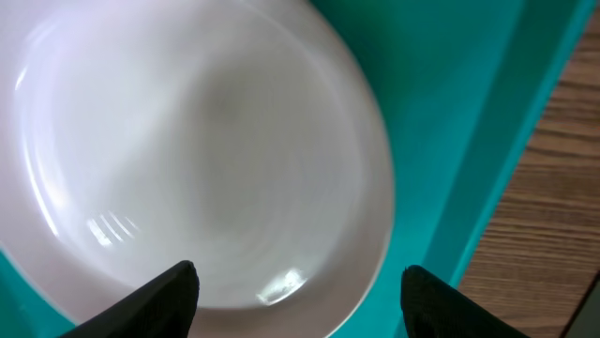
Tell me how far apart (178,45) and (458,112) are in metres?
0.125

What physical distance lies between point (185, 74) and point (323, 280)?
0.416 feet

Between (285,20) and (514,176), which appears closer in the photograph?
(285,20)

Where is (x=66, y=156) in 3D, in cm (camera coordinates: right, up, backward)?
(-11.9, 0.7, -15.2)

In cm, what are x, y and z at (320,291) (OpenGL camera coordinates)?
(1.1, -6.9, -17.3)

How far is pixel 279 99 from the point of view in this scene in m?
0.133

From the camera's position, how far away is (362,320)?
8.26 inches

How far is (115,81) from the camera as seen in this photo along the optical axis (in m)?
0.134

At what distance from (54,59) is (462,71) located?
17.6 cm

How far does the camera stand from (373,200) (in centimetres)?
15.0

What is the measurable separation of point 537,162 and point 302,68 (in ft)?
0.401

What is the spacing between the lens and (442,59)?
126mm

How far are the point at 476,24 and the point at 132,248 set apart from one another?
7.93 inches

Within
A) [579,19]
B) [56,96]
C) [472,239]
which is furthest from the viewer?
[472,239]

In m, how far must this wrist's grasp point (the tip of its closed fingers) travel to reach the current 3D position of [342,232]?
0.067

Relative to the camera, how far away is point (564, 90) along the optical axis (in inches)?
5.11

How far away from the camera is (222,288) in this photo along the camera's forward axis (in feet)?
0.586

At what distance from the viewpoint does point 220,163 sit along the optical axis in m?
0.149

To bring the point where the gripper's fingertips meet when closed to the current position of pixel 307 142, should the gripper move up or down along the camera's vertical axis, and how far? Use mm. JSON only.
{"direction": "up", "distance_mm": 46}

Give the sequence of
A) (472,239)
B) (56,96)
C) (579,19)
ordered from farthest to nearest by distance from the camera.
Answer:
(472,239) → (56,96) → (579,19)

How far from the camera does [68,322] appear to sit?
234 mm

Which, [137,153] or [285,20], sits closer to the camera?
[285,20]

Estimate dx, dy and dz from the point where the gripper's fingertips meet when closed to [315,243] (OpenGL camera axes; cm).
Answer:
(0.9, -0.6, -6.8)

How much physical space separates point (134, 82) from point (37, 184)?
0.273ft

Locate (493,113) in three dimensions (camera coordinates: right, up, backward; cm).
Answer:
(8.4, 2.5, -13.2)

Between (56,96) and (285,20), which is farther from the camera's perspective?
(56,96)

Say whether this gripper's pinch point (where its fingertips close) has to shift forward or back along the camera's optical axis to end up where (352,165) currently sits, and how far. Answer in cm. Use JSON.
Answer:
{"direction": "forward", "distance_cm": 4.9}
